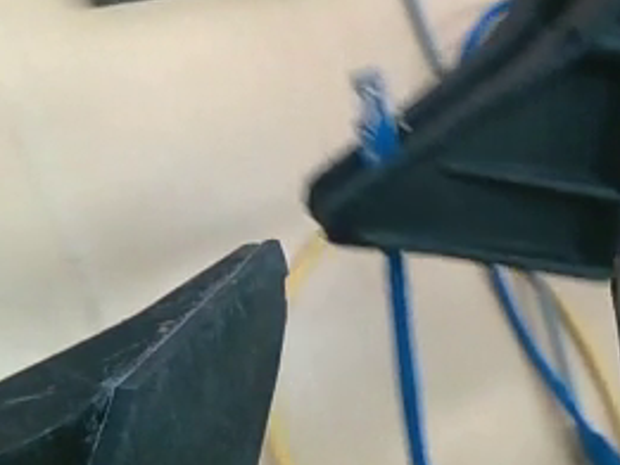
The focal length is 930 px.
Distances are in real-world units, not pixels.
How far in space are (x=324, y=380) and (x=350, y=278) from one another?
5.3 centimetres

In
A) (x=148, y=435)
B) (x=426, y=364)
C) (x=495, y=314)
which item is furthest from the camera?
(x=495, y=314)

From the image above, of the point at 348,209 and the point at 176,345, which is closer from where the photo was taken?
the point at 176,345

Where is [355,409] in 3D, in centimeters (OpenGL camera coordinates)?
(2.1, -7.9, -42.8)

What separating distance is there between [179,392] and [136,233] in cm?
31.2

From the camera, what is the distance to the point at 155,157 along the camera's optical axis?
430 mm

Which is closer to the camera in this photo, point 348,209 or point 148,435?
point 148,435

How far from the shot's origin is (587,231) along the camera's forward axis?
24.5 centimetres

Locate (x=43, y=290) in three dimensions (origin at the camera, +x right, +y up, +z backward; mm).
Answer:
(-100, -21, -383)

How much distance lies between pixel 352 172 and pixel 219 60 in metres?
0.24

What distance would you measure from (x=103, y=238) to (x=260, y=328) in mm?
274

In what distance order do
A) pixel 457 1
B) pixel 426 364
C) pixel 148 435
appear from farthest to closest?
pixel 457 1
pixel 426 364
pixel 148 435

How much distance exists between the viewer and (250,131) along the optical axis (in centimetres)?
46.0

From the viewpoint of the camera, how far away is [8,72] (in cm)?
41.1

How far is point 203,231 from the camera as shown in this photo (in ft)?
1.40

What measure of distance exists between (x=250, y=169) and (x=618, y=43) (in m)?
0.25

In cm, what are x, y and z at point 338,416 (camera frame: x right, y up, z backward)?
(1.4, -8.1, -42.3)

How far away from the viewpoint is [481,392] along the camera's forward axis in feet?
1.53

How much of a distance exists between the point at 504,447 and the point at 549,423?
35 mm

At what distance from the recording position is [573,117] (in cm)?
23.8

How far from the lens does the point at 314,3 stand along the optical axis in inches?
20.27

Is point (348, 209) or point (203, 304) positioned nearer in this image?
point (203, 304)

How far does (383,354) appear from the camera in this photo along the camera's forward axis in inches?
17.57
